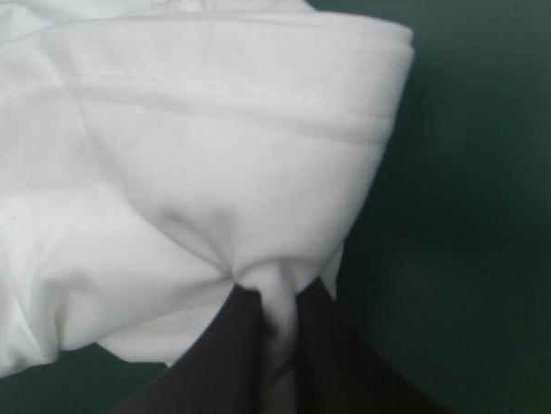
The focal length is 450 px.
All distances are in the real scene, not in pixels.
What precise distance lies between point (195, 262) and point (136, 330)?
4.3cm

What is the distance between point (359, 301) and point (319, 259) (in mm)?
63

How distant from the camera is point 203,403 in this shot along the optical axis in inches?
2.59

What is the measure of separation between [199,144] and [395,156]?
0.221ft

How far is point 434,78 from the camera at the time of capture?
13.9 centimetres

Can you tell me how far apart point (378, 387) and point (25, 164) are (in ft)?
0.507

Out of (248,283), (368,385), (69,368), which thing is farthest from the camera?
(69,368)

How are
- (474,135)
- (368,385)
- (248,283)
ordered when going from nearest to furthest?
1. (368,385)
2. (248,283)
3. (474,135)

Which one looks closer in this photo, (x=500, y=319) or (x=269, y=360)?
(x=269, y=360)

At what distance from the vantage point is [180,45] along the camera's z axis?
12.3 centimetres

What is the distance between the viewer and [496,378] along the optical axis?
15.2cm

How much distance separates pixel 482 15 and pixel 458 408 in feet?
0.418

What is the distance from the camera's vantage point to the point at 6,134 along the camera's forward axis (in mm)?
171

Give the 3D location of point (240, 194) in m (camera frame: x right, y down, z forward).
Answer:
(-0.009, -0.003, 0.111)

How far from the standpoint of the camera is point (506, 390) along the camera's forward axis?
5.98 inches

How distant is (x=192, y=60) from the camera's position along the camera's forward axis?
4.73 inches

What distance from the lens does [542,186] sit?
0.134 meters

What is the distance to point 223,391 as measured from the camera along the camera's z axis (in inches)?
2.73

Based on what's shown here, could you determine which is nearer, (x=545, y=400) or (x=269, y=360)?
(x=269, y=360)

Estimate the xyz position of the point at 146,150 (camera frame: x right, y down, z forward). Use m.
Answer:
(-0.037, -0.016, 0.129)

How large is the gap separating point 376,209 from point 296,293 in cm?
6.1

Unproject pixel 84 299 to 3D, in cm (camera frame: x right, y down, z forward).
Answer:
(-6.6, 3.2, 15.8)

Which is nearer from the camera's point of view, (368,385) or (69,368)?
(368,385)
